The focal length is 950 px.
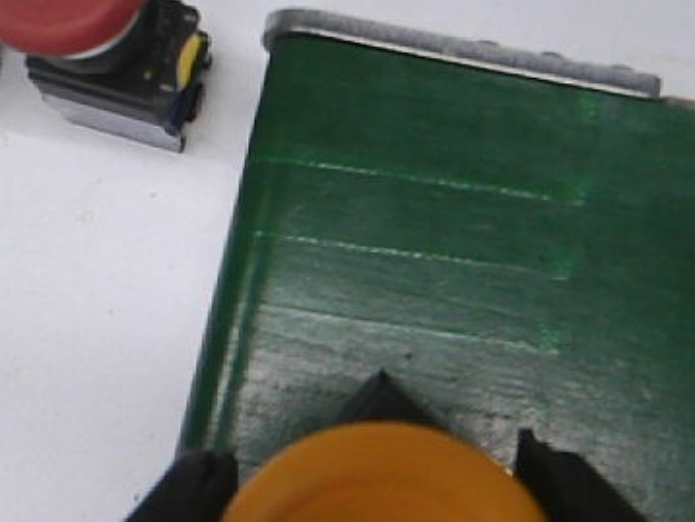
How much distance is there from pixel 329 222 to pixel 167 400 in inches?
3.48

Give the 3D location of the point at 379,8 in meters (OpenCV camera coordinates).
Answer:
(0.009, -0.071, 0.271)

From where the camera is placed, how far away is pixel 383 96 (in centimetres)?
19.2

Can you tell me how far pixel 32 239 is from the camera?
260mm

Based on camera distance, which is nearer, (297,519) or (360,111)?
(297,519)

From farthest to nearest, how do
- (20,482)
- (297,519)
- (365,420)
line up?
(20,482), (365,420), (297,519)

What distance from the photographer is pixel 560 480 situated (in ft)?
0.36

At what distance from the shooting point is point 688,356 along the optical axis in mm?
181

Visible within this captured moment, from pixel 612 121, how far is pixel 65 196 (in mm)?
149

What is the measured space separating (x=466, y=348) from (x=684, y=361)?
0.04 meters

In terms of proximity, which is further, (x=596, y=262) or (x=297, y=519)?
(x=596, y=262)

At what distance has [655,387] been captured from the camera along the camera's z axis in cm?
18.0

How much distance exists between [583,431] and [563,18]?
0.444 ft

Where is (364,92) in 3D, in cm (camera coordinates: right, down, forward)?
(0.3, -3.4, 19.2)

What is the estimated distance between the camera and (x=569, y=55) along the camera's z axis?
0.874 ft

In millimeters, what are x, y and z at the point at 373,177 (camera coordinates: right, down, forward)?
(5, -17, 189)

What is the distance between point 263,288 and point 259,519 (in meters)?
0.09

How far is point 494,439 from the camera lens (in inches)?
7.05

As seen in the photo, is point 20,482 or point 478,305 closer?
point 478,305

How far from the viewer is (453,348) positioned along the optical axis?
18.3 cm

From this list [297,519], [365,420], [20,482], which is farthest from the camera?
[20,482]

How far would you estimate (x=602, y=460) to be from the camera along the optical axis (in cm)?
17.8

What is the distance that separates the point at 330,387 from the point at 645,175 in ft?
0.24
